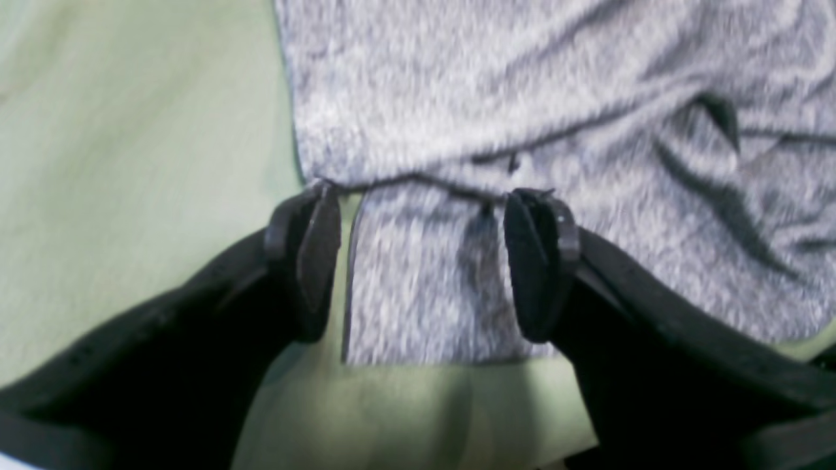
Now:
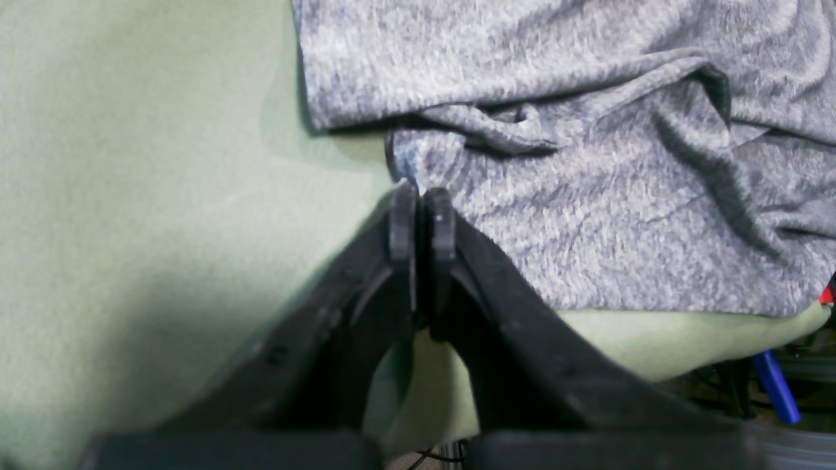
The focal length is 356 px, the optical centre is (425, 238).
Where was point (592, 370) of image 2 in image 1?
on the gripper
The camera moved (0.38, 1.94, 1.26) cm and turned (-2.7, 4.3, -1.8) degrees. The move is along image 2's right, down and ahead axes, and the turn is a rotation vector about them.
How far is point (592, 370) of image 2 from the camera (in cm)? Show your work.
In image 1: it moves with the camera, so can't triangulate
Depth by eye ≈ 5.6 cm
